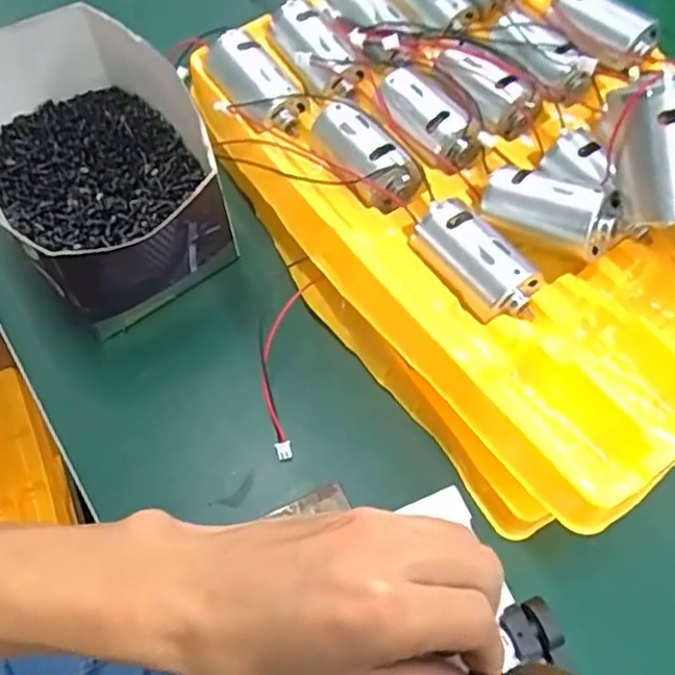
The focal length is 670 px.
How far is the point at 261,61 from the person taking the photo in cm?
37.3

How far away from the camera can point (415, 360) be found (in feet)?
1.031

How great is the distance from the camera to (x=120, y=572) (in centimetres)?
23.1

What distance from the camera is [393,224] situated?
33.5cm

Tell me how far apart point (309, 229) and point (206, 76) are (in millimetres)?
119

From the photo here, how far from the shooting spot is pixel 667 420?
0.962ft

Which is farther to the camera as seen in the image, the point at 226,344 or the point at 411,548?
the point at 226,344

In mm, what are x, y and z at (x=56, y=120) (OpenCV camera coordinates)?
(-163, -126, 388)

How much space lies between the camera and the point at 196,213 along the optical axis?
321 millimetres

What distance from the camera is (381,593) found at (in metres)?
0.198

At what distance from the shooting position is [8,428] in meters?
0.910

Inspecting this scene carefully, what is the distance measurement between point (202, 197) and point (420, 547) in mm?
190

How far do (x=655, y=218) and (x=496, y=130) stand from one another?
10.8 centimetres

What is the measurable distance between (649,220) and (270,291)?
0.205 meters

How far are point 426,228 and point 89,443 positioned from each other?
0.745 ft

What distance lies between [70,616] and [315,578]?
0.083 m

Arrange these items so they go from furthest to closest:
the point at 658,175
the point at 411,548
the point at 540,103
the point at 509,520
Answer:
the point at 540,103, the point at 509,520, the point at 658,175, the point at 411,548

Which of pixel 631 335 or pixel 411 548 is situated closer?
pixel 411 548

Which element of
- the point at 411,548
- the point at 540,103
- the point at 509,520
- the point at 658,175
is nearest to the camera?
the point at 411,548

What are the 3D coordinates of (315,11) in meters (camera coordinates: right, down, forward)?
(-0.013, -0.187, 0.386)

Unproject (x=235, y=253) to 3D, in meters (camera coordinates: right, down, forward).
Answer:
(-0.058, -0.048, 0.384)

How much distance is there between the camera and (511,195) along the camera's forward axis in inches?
12.61

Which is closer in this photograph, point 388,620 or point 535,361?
point 388,620
